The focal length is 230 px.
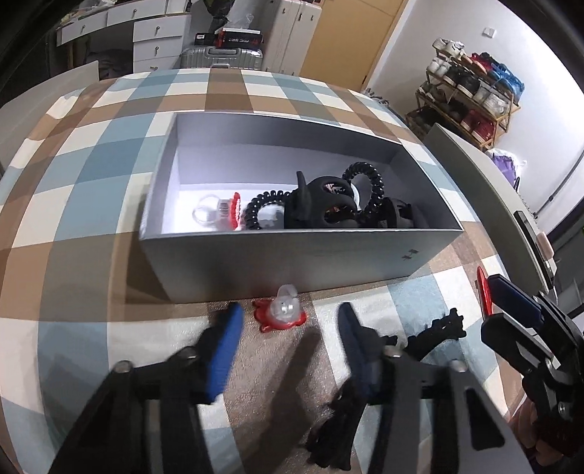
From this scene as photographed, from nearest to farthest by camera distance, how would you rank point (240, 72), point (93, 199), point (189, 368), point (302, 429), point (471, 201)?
point (189, 368)
point (302, 429)
point (93, 199)
point (471, 201)
point (240, 72)

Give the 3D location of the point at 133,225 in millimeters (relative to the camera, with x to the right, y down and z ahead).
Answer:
(-110, -9, 134)

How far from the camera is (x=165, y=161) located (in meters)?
0.100

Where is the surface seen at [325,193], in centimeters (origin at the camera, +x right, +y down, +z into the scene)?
(2.1, -2.7, 14.3)

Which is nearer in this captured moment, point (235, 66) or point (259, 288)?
point (259, 288)

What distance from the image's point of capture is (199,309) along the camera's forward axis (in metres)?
0.118

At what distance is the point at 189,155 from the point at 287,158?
0.233 ft

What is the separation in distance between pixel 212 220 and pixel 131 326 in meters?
0.087

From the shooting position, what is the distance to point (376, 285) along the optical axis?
6.31 inches

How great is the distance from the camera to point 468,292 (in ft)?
0.617

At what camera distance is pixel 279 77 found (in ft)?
1.301

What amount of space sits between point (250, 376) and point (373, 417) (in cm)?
8.0

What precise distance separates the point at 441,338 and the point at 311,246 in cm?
13.6

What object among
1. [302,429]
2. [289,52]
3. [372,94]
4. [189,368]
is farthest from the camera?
[372,94]

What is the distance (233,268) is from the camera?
0.310ft

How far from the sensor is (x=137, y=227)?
0.442 feet

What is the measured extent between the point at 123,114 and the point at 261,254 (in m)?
0.293

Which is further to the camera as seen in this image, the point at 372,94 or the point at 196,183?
the point at 372,94

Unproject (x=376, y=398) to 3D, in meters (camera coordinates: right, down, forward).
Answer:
(0.029, 0.054, 0.061)

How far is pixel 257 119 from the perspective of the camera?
0.135m

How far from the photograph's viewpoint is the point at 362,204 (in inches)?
8.08

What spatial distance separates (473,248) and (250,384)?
0.989 feet

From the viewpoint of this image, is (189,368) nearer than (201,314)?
Yes
